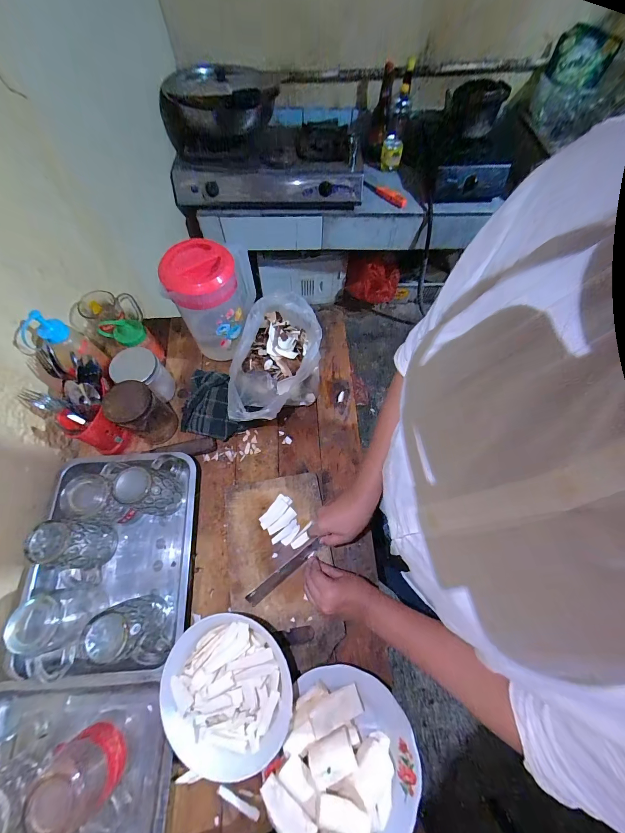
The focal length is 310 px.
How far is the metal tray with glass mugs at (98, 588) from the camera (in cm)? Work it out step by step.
Opposite edges: (102, 457), (102, 682)
True span ≈ 35.8 cm
Apparent span = 682 - 457 = 225 px
Distance = focal length · true span / apparent span = 310 · 35.8 / 225 = 49.3 cm
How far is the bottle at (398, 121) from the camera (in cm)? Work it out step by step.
Opposite edges: (409, 58), (389, 171)
True span ≈ 43.4 cm
Apparent span = √((409 - 389)² + (171 - 58)²) = 115 px
Distance = focal length · true span / apparent span = 310 · 43.4 / 115 = 117.0 cm
